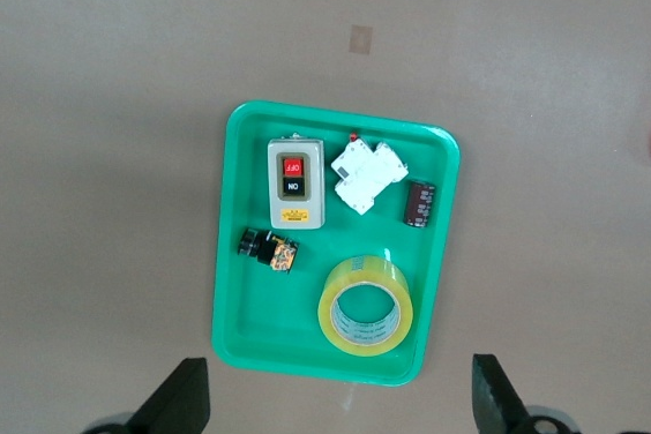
- To grasp the tape @ (358, 337), what opening width is needed, in m? Tell me briefly.
- The width of the tape @ (358, 337) is 0.107 m.
- How far apart are the switch box @ (293, 158) and the tape @ (358, 337) in real space, point to point, in m? Tell me briefly.
- The real-world distance between the switch box @ (293, 158) and the tape @ (358, 337) is approximately 0.231 m.
